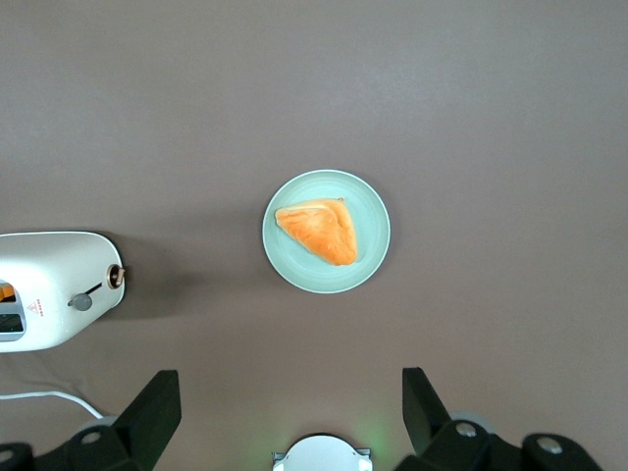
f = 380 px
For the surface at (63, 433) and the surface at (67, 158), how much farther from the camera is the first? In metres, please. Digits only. 0.126
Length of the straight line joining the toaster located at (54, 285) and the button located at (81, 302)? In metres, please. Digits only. 0.039
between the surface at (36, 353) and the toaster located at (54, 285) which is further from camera surface at (36, 353)
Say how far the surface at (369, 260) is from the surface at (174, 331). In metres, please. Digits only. 0.362
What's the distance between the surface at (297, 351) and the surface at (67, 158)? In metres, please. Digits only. 0.491
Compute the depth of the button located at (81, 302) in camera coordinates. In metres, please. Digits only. 0.491
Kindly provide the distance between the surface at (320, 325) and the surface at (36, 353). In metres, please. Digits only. 0.514
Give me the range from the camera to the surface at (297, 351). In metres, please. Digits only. 0.667
